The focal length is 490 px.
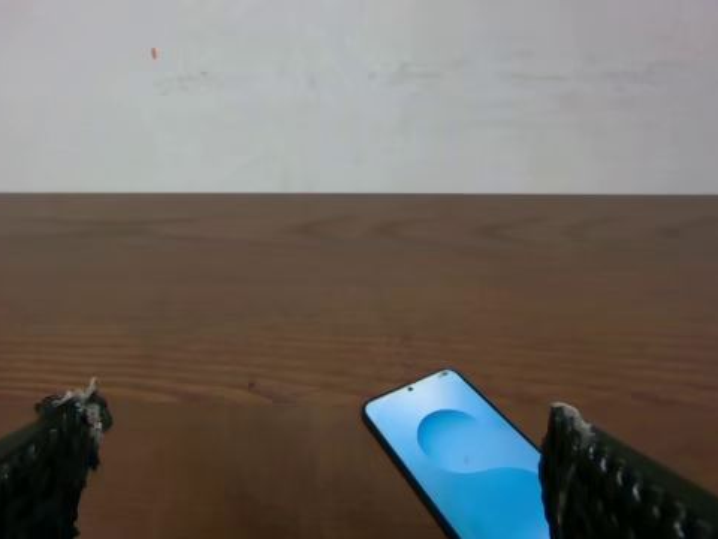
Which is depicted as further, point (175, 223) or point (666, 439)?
point (175, 223)

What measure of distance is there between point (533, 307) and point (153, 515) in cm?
32.3

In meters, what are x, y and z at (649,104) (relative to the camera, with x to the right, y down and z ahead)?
(0.335, -0.191, 0.583)

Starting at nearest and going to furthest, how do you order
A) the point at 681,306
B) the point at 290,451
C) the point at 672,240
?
1. the point at 290,451
2. the point at 681,306
3. the point at 672,240

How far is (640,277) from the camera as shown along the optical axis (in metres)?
0.464

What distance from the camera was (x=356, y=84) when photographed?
555 mm

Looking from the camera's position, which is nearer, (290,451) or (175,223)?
(290,451)

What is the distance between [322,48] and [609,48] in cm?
31.4

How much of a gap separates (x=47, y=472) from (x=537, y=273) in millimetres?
447

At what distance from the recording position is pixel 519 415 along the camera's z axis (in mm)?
319

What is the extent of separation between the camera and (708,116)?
0.593m

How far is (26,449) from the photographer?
7.4cm

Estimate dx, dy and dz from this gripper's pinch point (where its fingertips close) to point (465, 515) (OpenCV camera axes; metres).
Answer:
(0.062, 0.092, 0.156)

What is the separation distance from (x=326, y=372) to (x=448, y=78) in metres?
0.378

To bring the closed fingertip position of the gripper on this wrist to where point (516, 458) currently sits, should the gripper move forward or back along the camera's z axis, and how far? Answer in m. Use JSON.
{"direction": "forward", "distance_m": 0.185}

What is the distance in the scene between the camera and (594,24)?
53.6 centimetres

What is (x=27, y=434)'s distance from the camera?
76 millimetres

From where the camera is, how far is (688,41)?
1.800 ft

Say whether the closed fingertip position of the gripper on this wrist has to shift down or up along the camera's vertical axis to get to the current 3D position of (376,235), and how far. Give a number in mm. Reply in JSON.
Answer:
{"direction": "up", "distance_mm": 70}

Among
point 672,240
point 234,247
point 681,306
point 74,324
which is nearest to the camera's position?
point 74,324

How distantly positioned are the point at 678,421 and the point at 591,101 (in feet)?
1.291

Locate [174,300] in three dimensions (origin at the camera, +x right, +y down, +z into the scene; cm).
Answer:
(-16.2, 2.7, 41.5)

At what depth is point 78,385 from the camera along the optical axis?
0.326 meters

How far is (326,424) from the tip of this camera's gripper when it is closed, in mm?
222

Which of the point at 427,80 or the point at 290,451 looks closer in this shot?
the point at 290,451

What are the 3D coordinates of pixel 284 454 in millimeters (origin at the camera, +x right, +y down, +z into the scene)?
(-45, 110, 287)

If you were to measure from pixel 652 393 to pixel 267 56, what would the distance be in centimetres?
48.2
